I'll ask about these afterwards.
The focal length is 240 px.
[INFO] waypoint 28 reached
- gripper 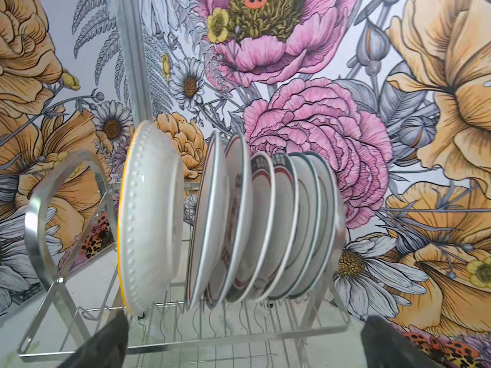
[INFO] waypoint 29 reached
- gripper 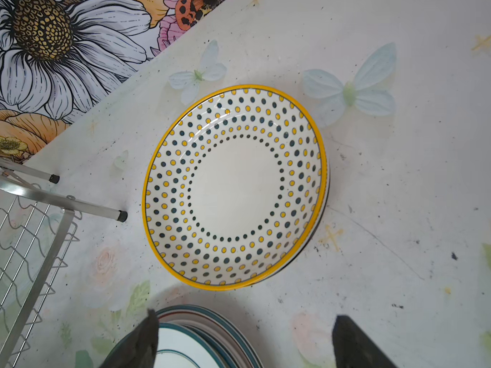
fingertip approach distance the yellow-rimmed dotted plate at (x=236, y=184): 19.4 cm
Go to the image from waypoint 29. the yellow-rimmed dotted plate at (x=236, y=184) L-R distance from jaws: 1.4 cm to the left
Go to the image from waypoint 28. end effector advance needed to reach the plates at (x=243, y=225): 11.5 cm
